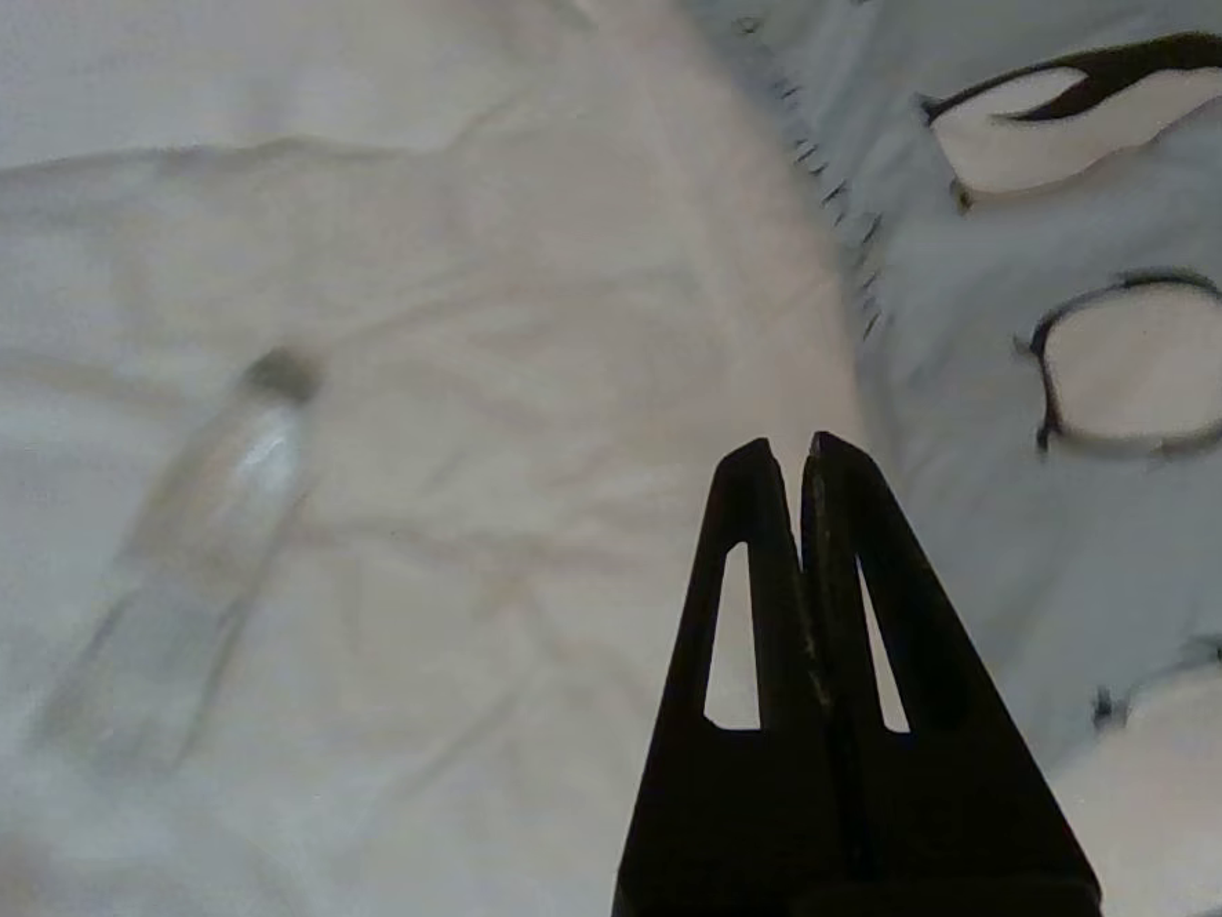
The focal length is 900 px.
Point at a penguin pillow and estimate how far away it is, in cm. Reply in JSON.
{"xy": [1163, 353], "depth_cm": 33.4}
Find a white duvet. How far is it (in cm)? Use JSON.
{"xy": [458, 190], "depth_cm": 58.4}
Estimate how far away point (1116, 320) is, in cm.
33.9
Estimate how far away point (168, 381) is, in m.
0.510
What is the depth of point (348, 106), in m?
0.560
